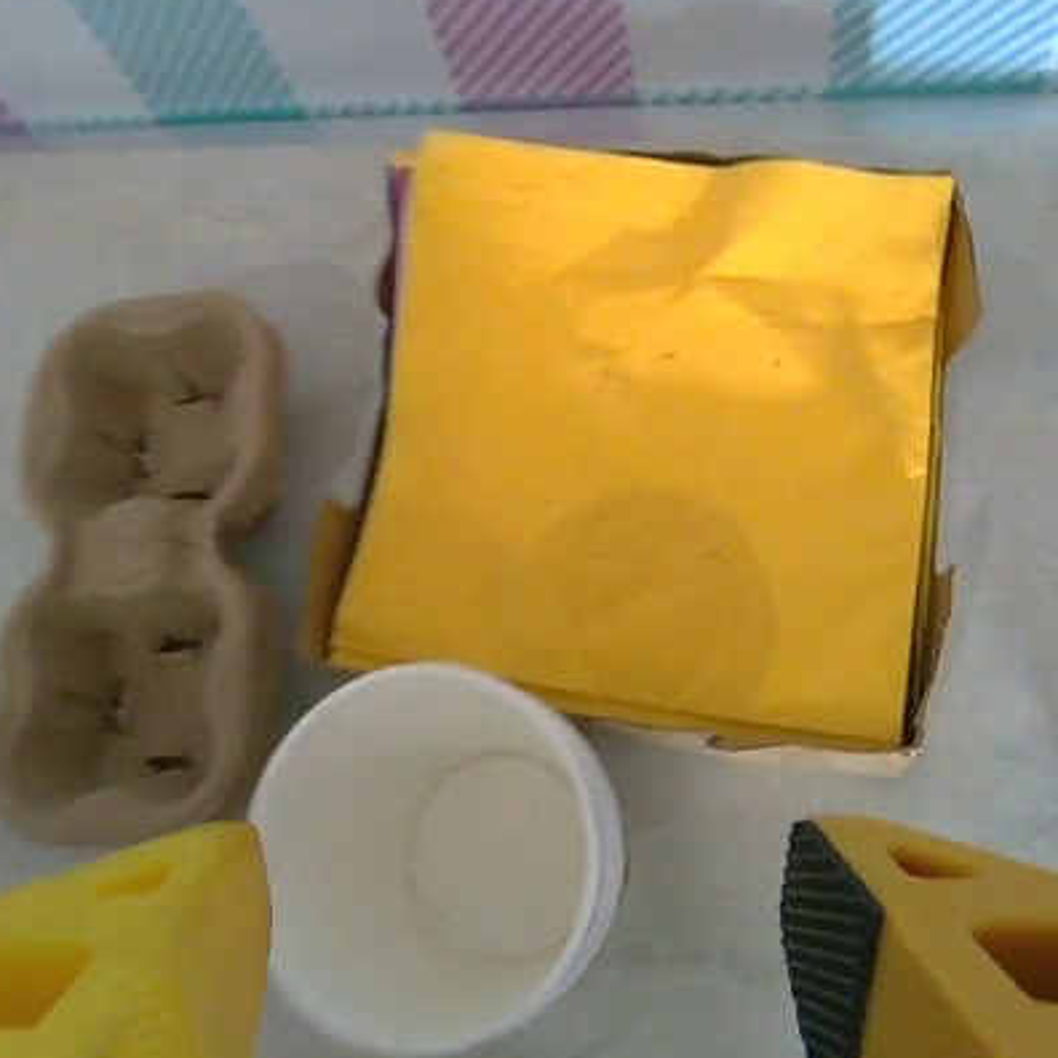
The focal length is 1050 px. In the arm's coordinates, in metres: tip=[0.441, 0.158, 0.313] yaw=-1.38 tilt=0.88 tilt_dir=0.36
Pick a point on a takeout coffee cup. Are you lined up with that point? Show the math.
Takeout coffee cup: pixel (439, 856)
Going straight down, the gripper lands at: (704, 918)
Offset right in the image ≈ -0.079 m
Offset up in the image ≈ 0.018 m
Image right, in the arm's axes = (cos(yaw), sin(yaw)) = (cos(-1.38), sin(-1.38)) = (0.190, -0.982)
Image up, in the arm's axes = (-sin(yaw), cos(yaw)) = (0.982, 0.190)
Move = offset right × image right + offset up × image up = -0.079 × (0.190, -0.982) + 0.018 × (0.982, 0.190) = (0.003, 0.081) m
Goal = tip + move = (0.441, 0.158) + (0.003, 0.081) = (0.444, 0.239) m
Distance to move = √(0.003² + 0.081²) = 0.081 m
Lined up (within 0.02 m)? 0.081 ≥ 0.02, so no
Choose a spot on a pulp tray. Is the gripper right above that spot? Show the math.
Pulp tray: pixel (140, 570)
Going straight down, the gripper lands at: (704, 918)
Offset right in the image ≈ -0.194 m
Offset up in the image ≈ 0.121 m
Image right, in the arm's axes = (cos(yaw), sin(yaw)) = (cos(-1.38), sin(-1.38)) = (0.190, -0.982)
Image up, in the arm's axes = (-sin(yaw), cos(yaw)) = (0.982, 0.190)
Move = offset right × image right + offset up × image up = -0.194 × (0.190, -0.982) + 0.121 × (0.982, 0.190) = (0.082, 0.213) m
Goal = tip + move = (0.441, 0.158) + (0.082, 0.213) = (0.523, 0.371) m
Distance to move = √(0.082² + 0.213²) = 0.228 m
Lined up (within 0.02 m)? 0.228 ≥ 0.02, so no
